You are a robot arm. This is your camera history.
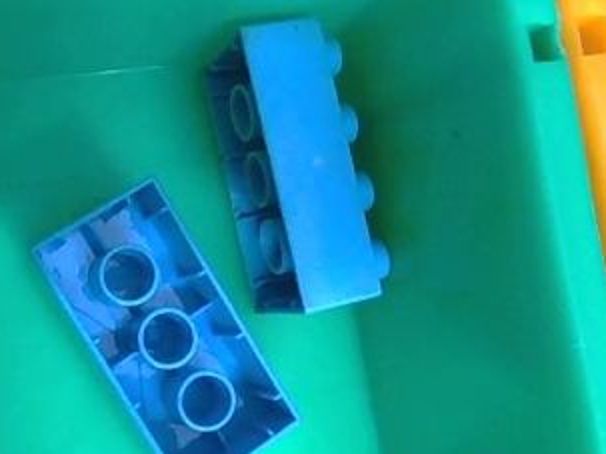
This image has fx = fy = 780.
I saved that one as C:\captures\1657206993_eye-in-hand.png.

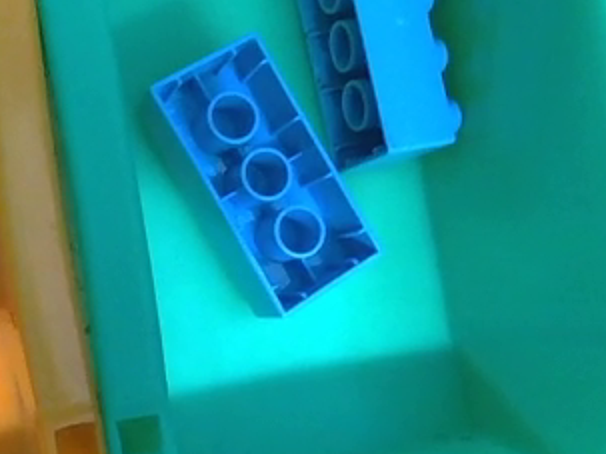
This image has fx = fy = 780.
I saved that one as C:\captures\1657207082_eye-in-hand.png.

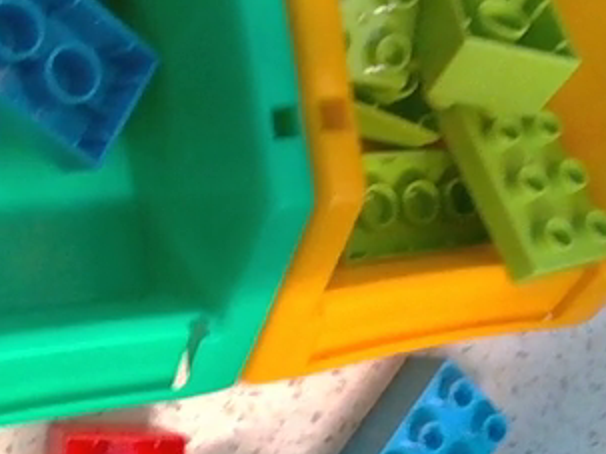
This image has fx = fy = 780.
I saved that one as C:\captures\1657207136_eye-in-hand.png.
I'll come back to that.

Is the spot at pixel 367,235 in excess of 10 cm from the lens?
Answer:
yes
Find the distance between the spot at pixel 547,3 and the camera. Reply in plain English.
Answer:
Depth: 21.2 cm.
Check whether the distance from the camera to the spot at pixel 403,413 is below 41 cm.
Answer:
yes
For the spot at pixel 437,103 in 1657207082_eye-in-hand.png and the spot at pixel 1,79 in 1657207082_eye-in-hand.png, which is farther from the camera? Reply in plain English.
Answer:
I'd go with the spot at pixel 437,103 in 1657207082_eye-in-hand.png.
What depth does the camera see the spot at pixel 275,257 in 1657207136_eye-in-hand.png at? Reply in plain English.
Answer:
Around 16.0 cm.
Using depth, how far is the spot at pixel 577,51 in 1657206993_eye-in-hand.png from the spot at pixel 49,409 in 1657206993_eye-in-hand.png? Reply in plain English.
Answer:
Best guess: 13.1 cm.
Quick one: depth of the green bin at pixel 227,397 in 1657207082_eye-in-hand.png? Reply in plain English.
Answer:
Its depth is about 20.3 cm.
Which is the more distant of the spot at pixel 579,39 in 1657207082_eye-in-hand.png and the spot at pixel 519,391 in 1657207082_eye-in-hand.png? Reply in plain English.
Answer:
The spot at pixel 519,391 in 1657207082_eye-in-hand.png is more distant.
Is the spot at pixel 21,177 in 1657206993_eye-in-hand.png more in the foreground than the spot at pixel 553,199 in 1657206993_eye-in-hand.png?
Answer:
no
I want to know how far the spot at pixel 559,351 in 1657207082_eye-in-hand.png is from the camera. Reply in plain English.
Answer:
Roughly 18.9 cm.
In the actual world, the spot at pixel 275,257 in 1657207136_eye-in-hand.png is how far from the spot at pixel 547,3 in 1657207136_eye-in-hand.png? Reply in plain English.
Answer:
I'd say 10.6 cm.
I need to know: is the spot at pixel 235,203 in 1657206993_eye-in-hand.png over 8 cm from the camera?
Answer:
yes
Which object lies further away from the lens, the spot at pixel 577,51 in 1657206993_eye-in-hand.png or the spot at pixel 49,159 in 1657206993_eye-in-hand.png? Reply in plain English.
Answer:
The spot at pixel 49,159 in 1657206993_eye-in-hand.png, it's more distant.
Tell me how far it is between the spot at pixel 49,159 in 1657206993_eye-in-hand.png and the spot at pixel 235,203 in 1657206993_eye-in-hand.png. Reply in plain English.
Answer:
Roughly 4.6 cm.
